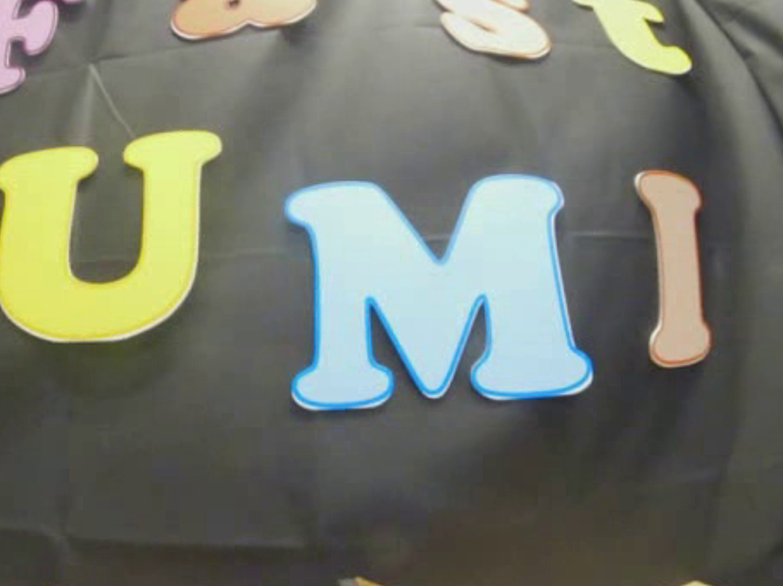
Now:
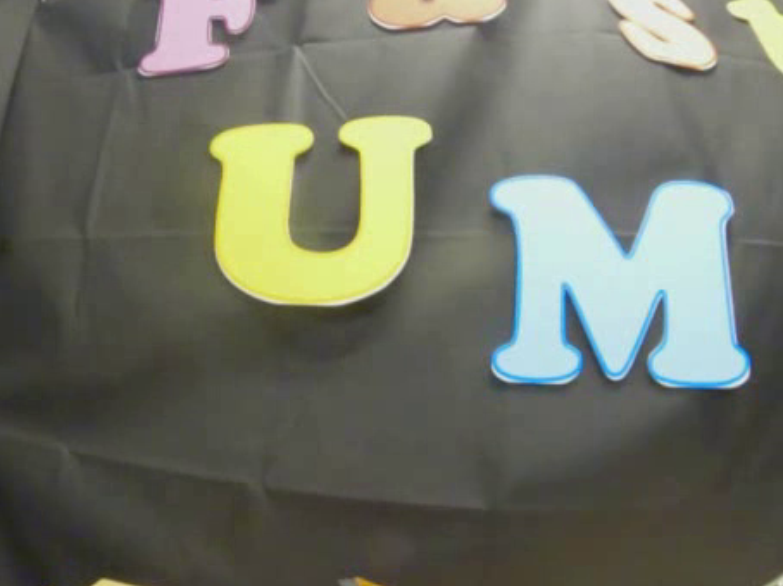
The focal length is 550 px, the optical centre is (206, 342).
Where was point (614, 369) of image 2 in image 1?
[432, 386]
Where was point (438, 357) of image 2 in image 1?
[237, 387]
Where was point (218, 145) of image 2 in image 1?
[2, 174]
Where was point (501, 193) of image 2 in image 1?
[297, 205]
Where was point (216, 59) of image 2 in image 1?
[11, 82]
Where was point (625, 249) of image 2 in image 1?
[437, 254]
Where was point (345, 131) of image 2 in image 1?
[130, 151]
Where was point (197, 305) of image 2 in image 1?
out of view
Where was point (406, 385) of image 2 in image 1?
[198, 419]
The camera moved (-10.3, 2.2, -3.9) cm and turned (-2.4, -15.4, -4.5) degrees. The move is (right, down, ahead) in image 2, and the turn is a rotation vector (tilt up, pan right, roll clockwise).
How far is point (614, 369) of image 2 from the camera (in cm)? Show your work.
Match in image 1: (432, 386)
Lens distortion: too large to triangulate
Depth by eye ≈ 56.7 cm
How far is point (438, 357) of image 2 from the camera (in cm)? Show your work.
Match in image 1: (237, 387)
Lens distortion: too large to triangulate
Depth by eye ≈ 68.4 cm
